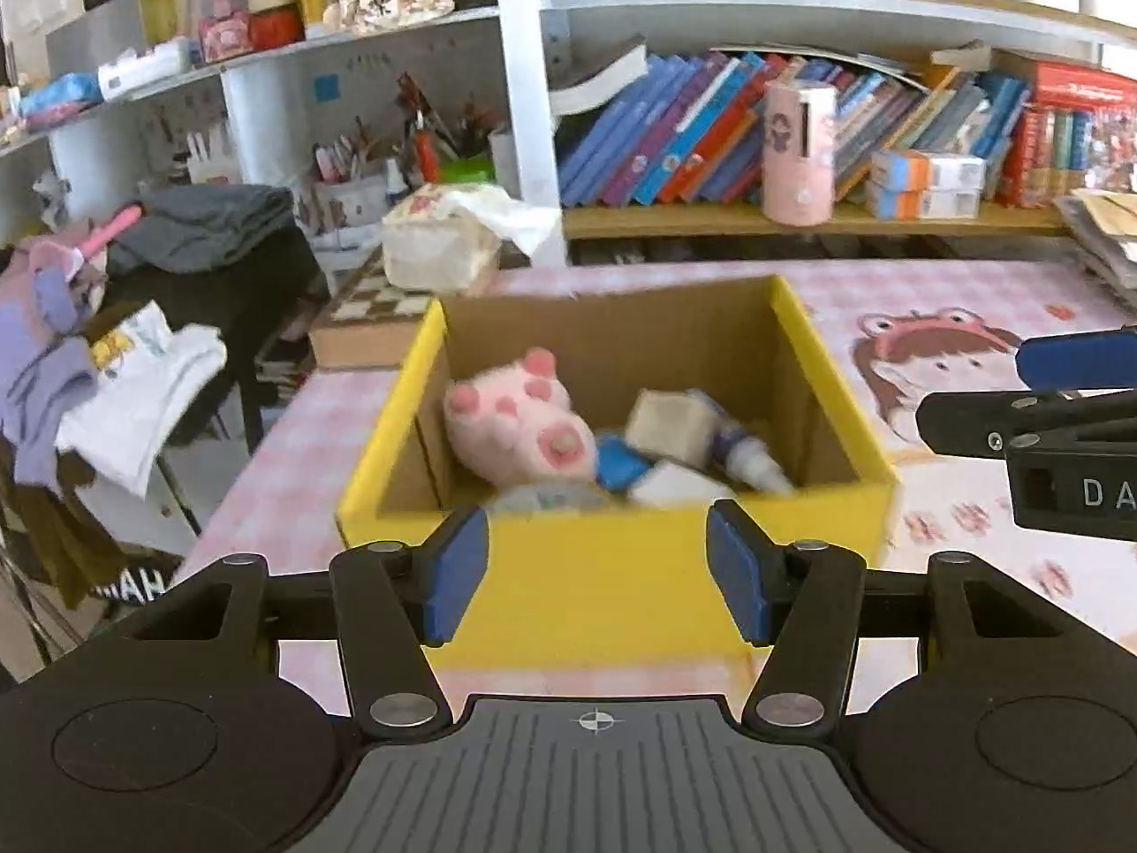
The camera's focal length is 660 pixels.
estimated width of the pink plush pig at pixel (511, 423): 0.078 m
the pink plush pig at pixel (511, 423) camera range: 0.397 m
distance from camera to the cardboard box at pixel (614, 587): 0.274 m
